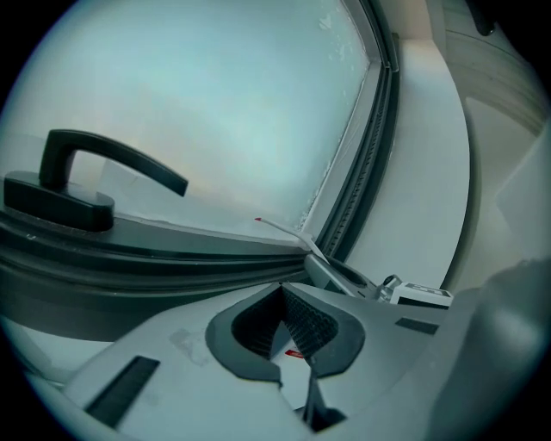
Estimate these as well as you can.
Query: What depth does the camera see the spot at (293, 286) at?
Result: ~9.6 cm
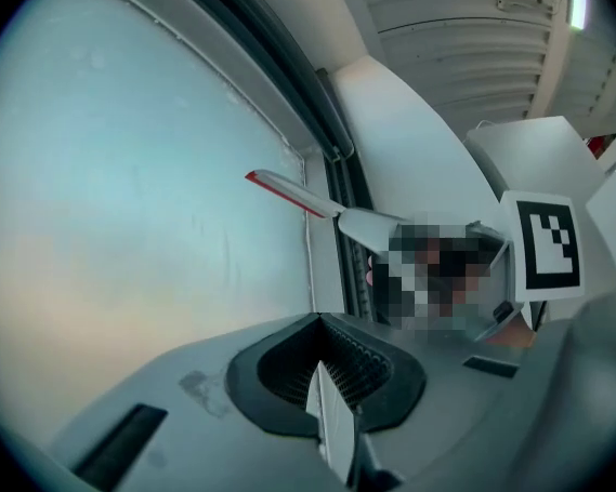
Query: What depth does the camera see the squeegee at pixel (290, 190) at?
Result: ~15.8 cm
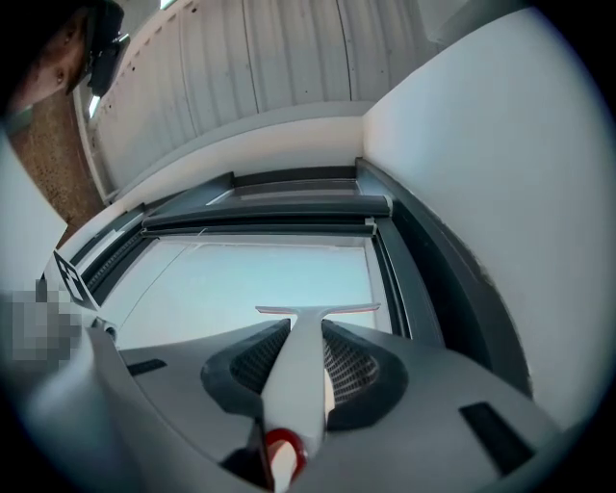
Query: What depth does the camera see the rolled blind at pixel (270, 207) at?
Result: ~27.5 cm
